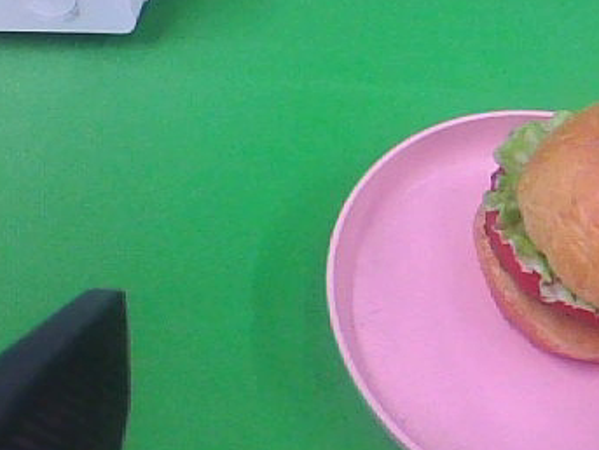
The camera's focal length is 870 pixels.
Comparing how far the spot at pixel <296, 91> and the pink plate at <419, 356> are from the camera, the farther is the spot at pixel <296, 91>.
Comparing how far the spot at pixel <554, 330> and the spot at pixel <110, 393> are from the camera, the nearer is the spot at pixel <110, 393>.
Comparing how far the spot at pixel <385, 136> and the spot at pixel <549, 379> are from the camera, the nearer is the spot at pixel <549, 379>.
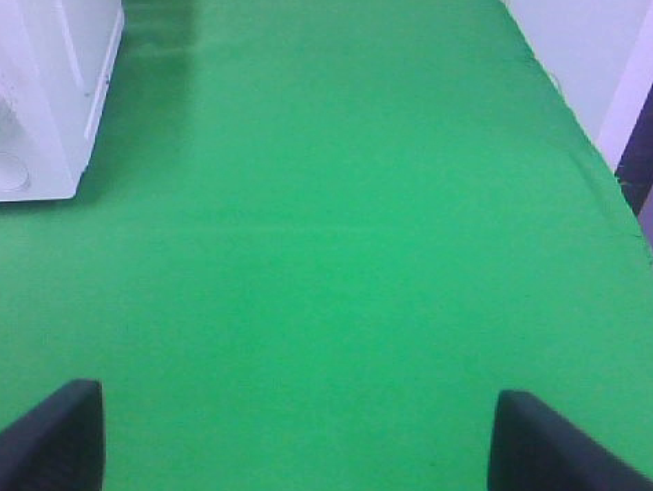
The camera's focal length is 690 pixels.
Comparing how far the microwave at <42, 58> and the spot at pixel <329, 77> are from the camera, the farther is the spot at pixel <329, 77>.
Comparing how far the spot at pixel <542, 141> and the spot at pixel <186, 266> are from the camera, the nearer is the spot at pixel <186, 266>.
Comparing how far the spot at pixel <174, 99> and the spot at pixel <175, 433> are from the camera, the nearer is the spot at pixel <175, 433>.
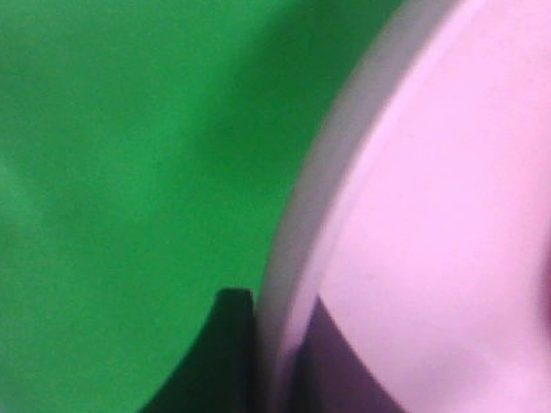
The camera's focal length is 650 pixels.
Comparing how far the pink plate at <434, 257> and the spot at pixel <257, 5> are from the camera, the farther is the spot at pixel <257, 5>.
Comparing how far the spot at pixel <532, 202> and the spot at pixel <82, 399> are from the camera, the nearer is the spot at pixel <532, 202>.
